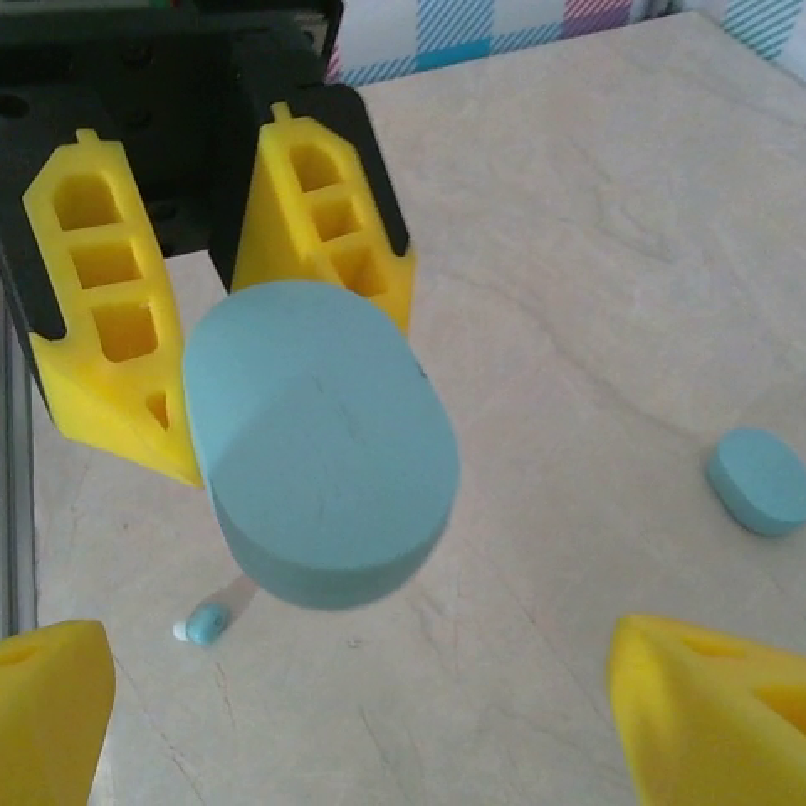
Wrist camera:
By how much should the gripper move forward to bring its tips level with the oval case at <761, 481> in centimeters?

About 23.0 cm.

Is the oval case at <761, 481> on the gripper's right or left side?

Right.

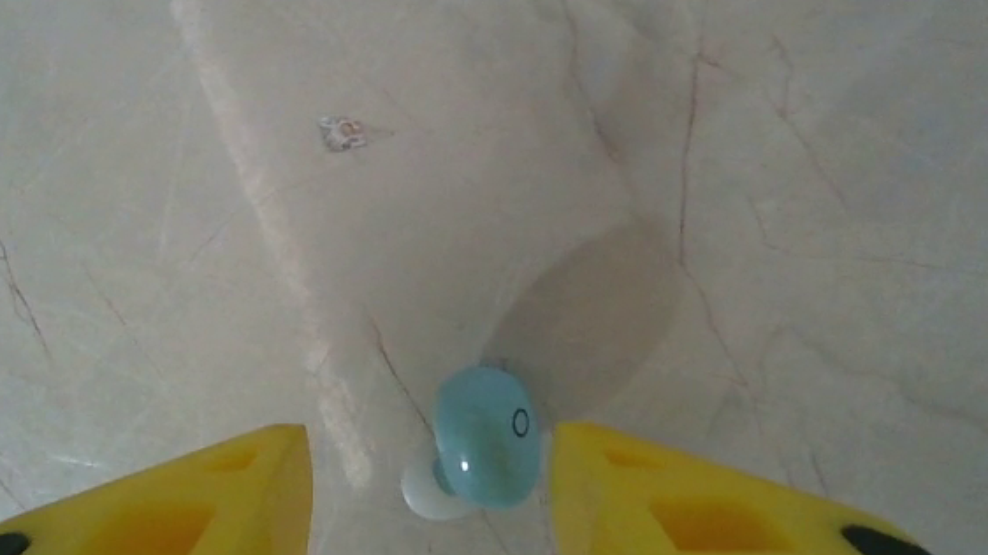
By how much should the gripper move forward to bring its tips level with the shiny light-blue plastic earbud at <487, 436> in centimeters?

About 0.8 cm.

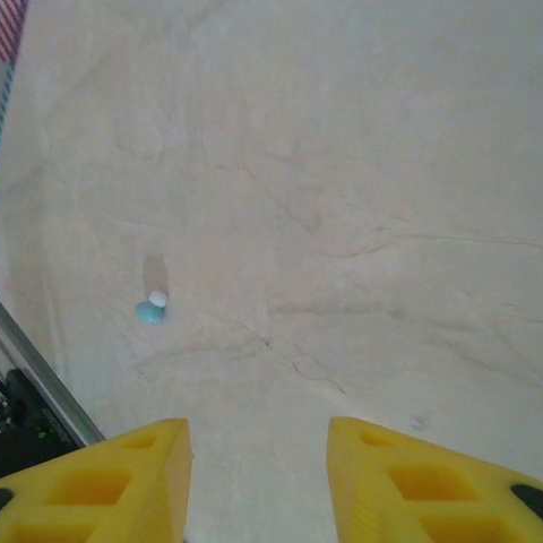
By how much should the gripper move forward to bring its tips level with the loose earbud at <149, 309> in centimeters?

About 19.2 cm.

